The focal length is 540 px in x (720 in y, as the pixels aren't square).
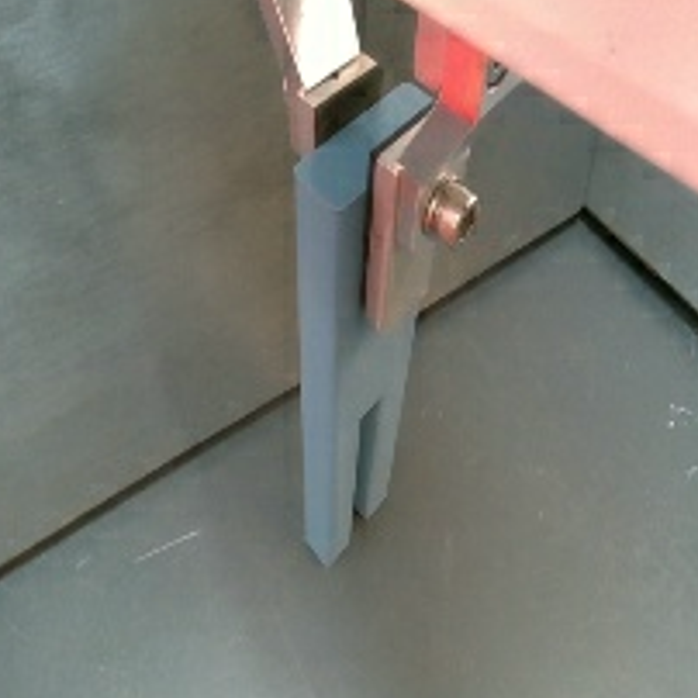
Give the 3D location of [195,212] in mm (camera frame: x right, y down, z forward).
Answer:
(-72, -48, 251)

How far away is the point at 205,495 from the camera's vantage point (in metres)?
0.251

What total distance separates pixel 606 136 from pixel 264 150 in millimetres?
217

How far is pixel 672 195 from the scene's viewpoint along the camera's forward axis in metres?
0.315

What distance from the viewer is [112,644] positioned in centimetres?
21.5

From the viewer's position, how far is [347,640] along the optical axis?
0.217 m

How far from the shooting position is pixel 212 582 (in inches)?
9.04

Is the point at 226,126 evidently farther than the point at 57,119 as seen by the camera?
Yes

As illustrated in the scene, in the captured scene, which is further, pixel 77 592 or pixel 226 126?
pixel 226 126

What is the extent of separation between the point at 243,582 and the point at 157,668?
0.042m

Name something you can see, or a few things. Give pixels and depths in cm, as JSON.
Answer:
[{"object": "floor", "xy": [485, 513], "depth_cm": 24.7}]

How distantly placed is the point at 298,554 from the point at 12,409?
0.132 m

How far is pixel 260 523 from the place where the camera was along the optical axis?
24.4 centimetres

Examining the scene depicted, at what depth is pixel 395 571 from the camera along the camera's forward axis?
233 mm

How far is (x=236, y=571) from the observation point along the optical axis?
232mm

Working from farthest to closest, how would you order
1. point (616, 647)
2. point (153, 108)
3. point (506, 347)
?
point (506, 347) > point (153, 108) > point (616, 647)

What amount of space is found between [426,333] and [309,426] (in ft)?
0.426

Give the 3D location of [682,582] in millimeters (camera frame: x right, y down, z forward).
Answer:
(142, 74, 230)
